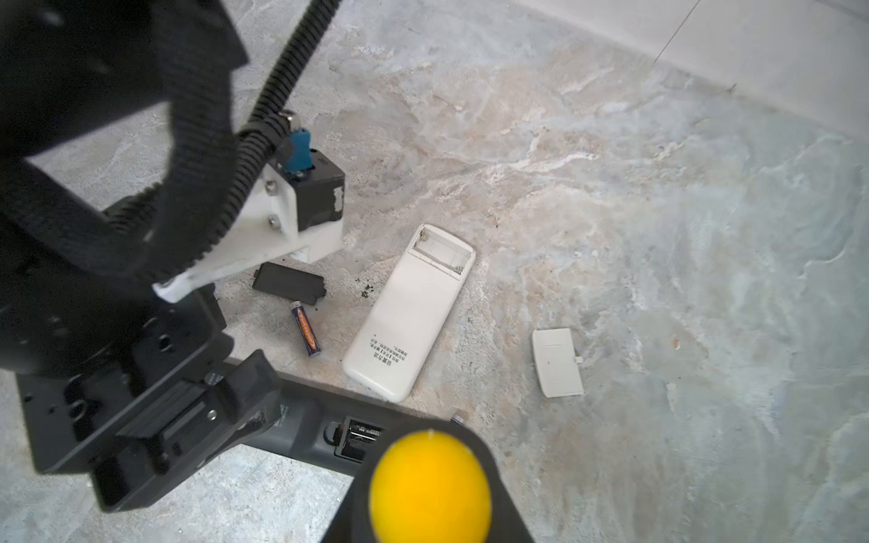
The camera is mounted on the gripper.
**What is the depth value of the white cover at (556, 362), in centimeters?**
about 24.5 centimeters

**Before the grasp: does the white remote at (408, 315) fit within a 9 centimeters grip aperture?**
yes

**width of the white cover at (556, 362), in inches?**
about 1.5 inches

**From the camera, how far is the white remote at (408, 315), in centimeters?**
about 23.3 centimeters

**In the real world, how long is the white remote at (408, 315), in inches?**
about 5.2 inches

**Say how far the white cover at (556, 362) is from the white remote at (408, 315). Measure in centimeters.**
about 12.5 centimeters

